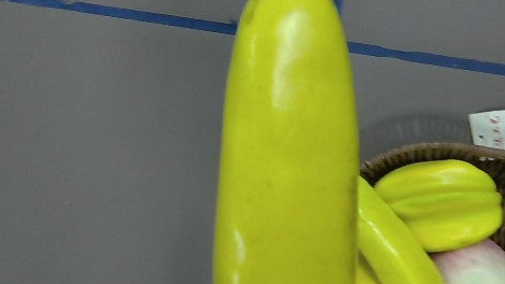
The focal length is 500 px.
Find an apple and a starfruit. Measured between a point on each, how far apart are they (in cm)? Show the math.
Apple: at (480, 275), depth ≈ 37.6 cm
Starfruit: at (447, 200), depth ≈ 38.0 cm
Gap in the image plane ≈ 6.1 cm
Depth gap = 38.0 - 37.6 = 0.4 cm
Distance = sqrt(gap in the image plane^2 + depth gap^2) = sqrt(6.1^2 + 0.4^2) = 6.1 cm
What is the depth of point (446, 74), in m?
0.450
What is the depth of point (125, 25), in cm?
49.3
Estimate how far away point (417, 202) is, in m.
0.385
